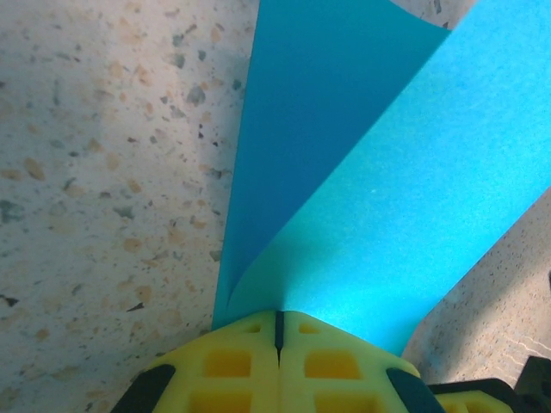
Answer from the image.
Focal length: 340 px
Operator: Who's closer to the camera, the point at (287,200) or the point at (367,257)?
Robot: point at (287,200)
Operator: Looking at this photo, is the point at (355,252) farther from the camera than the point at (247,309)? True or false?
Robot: true
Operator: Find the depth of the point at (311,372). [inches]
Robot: 2.7
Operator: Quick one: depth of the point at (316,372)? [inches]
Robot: 2.8
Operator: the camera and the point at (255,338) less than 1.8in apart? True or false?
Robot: false
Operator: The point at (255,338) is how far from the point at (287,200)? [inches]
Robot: 1.3
